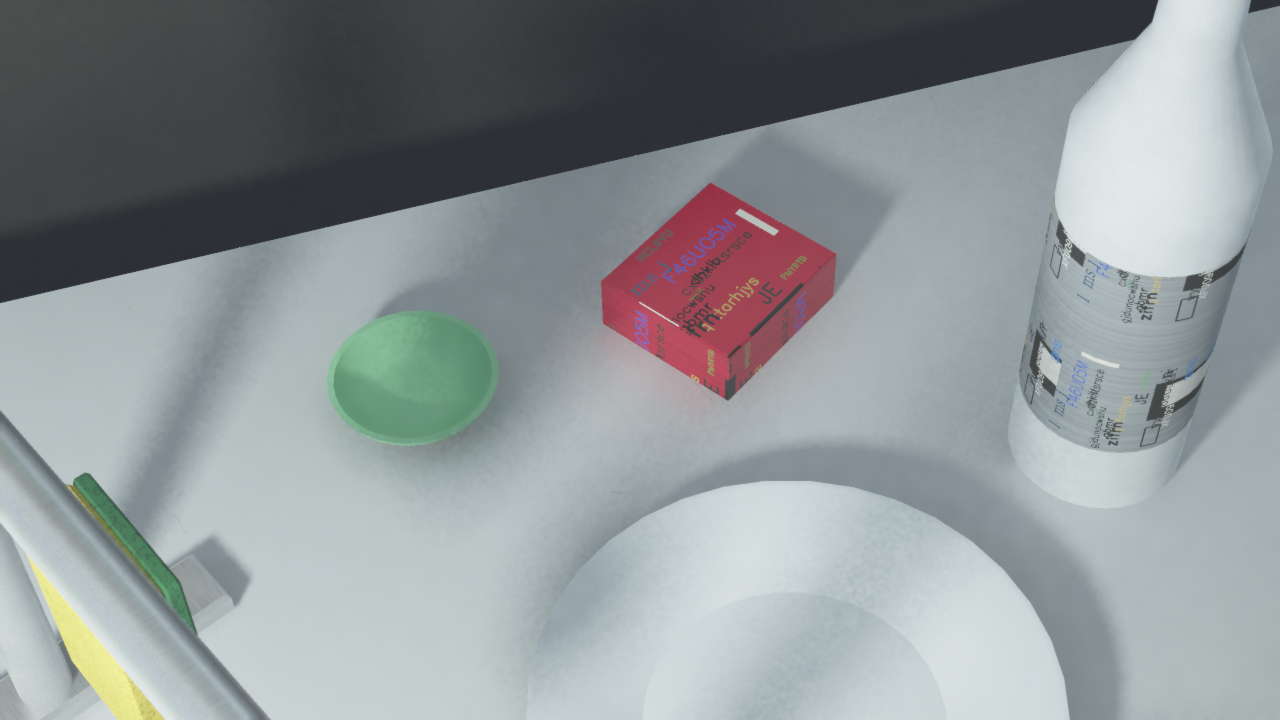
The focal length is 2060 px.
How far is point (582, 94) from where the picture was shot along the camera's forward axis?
44.98 inches

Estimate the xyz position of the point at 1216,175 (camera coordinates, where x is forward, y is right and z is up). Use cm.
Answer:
(74.8, 20.9, 6.7)

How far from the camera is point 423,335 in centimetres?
95.0

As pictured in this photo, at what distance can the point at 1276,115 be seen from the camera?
1050 millimetres

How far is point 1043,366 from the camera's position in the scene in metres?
0.855

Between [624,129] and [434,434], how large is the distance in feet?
1.069

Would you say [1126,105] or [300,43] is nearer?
[1126,105]

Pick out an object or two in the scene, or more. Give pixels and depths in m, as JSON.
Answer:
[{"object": "box", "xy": [718, 290], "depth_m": 0.938}]

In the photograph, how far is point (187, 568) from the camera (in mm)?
869

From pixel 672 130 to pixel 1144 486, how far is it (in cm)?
40.3

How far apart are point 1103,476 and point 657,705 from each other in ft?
0.707

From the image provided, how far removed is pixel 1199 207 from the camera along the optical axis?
0.752m

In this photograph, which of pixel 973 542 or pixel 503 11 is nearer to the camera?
pixel 973 542

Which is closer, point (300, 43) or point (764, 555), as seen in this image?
point (764, 555)

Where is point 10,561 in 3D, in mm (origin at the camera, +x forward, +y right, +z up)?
(759, -232, -74)

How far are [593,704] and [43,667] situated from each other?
21.7cm

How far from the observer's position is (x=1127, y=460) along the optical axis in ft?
2.853

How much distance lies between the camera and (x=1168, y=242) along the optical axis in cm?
76.6
